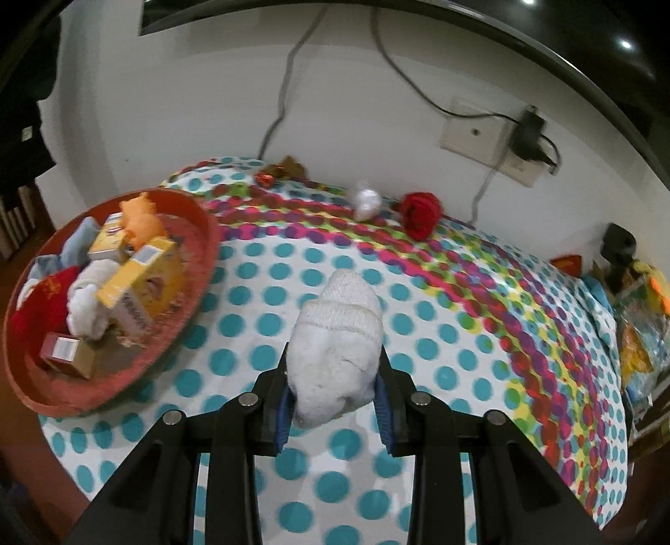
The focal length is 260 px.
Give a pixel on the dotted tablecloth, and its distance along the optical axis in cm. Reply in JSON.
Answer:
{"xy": [419, 310], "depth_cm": 25.7}

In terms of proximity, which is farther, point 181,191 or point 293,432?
point 181,191

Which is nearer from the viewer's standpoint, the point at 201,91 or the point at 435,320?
the point at 435,320

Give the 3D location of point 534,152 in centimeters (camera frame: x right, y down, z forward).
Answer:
(27.2, -18.0, 23.6)

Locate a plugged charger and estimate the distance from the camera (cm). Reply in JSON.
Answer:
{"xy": [528, 133], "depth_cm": 22.5}

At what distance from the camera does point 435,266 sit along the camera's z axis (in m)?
0.310

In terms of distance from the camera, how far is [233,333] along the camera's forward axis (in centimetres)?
20.9

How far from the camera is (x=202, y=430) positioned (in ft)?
0.221

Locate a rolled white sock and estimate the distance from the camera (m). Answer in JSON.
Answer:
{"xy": [337, 343], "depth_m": 0.096}

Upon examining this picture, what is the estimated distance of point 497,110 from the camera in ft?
0.828

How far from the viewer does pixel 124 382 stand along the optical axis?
0.399 ft

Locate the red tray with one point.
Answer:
(200, 269)

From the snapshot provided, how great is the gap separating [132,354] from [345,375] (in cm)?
20.2

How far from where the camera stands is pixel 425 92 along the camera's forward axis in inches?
10.80

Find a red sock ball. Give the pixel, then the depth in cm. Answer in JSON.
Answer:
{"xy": [421, 211], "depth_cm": 31.8}

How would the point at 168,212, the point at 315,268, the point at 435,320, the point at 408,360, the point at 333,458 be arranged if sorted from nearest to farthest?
the point at 333,458 → the point at 408,360 → the point at 435,320 → the point at 315,268 → the point at 168,212

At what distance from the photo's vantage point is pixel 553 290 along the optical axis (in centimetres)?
32.3

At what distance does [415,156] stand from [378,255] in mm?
183

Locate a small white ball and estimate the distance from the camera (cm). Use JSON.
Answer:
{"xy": [367, 200], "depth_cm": 33.3}

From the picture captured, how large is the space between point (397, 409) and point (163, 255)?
21.7cm

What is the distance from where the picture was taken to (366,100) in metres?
0.309

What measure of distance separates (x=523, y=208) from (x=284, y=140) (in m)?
0.426

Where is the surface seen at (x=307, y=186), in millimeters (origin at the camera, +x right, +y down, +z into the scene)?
(-43, -161, 403)
